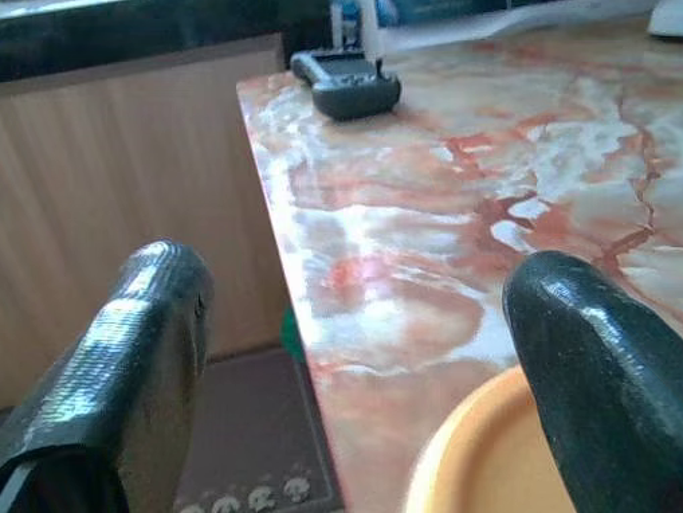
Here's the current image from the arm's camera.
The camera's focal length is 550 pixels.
Query: Quick one: depth of pixel x=361, y=494?
A. 13.8 centimeters
B. 28.8 centimeters
C. 19.9 centimeters
D. 41.8 centimeters
Result: C
Query: Quick one: depth of pixel x=572, y=94?
A. 55.3 centimeters
B. 98.9 centimeters
Result: A
Query: Quick one: depth of pixel x=407, y=478?
A. 43.8 centimeters
B. 20.3 centimeters
Result: B
Query: Quick one: depth of pixel x=652, y=130?
A. 24.2 centimeters
B. 45.4 centimeters
C. 12.9 centimeters
Result: B
Query: Quick one: depth of pixel x=302, y=3?
A. 184.9 centimeters
B. 92.8 centimeters
Result: B
Query: Quick one: depth of pixel x=385, y=267?
A. 19.8 centimeters
B. 32.2 centimeters
Result: B
Query: What's the depth to pixel x=388, y=402?
A. 12.6 centimeters
B. 23.5 centimeters
Result: B
Query: Distance of pixel x=652, y=130 relative to pixel x=407, y=478?
A. 86.7 centimeters
B. 18.0 centimeters
C. 190.5 centimeters
D. 39.5 centimeters
Result: D
